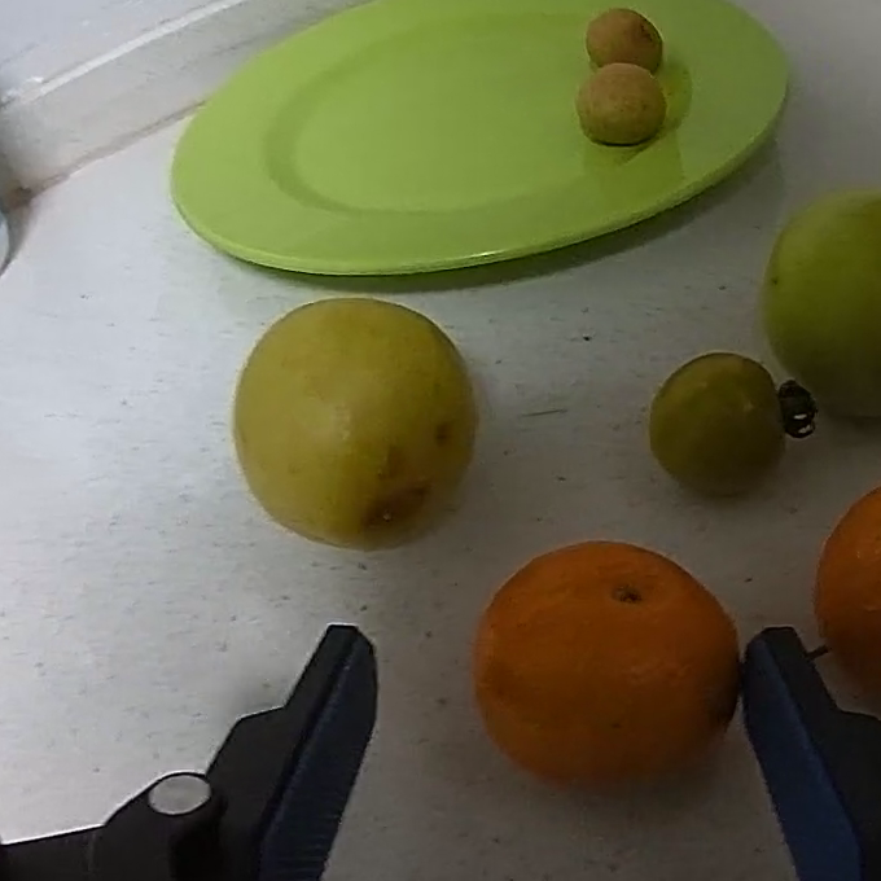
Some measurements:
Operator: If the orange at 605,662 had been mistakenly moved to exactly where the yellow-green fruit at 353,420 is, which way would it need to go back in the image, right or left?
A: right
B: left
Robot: A: right
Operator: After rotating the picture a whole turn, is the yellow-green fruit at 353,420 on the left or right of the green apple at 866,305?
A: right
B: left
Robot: B: left
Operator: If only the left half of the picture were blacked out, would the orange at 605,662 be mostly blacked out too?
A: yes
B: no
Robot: B: no
